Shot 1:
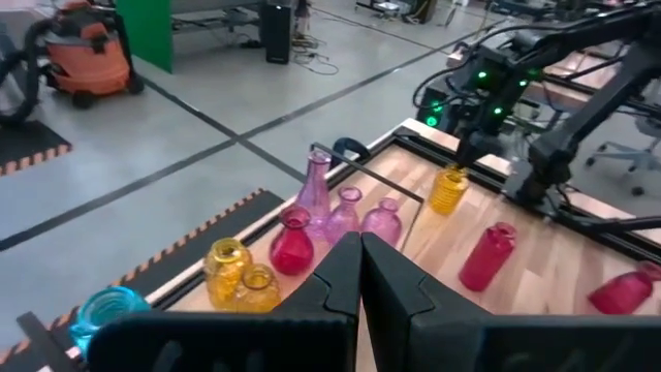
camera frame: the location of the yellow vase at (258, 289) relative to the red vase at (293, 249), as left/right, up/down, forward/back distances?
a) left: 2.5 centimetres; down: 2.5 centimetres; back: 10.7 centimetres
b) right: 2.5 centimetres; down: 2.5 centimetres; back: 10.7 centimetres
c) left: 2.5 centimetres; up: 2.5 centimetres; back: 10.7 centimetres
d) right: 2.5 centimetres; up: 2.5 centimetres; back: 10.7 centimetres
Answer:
a) left: 2.5 centimetres; down: 2.5 centimetres; back: 10.7 centimetres
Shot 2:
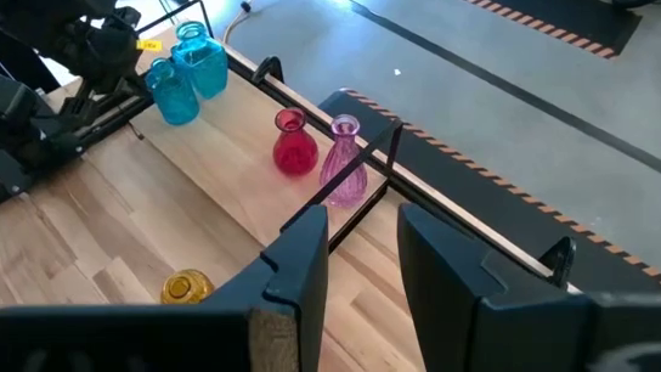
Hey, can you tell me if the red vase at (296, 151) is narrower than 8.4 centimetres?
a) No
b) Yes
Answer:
b) Yes
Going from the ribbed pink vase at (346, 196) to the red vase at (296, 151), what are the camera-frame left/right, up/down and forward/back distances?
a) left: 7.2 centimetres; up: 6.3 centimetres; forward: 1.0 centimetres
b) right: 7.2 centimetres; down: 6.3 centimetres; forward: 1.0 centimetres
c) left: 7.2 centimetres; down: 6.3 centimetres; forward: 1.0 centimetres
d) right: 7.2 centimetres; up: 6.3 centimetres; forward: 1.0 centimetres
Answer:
a) left: 7.2 centimetres; up: 6.3 centimetres; forward: 1.0 centimetres
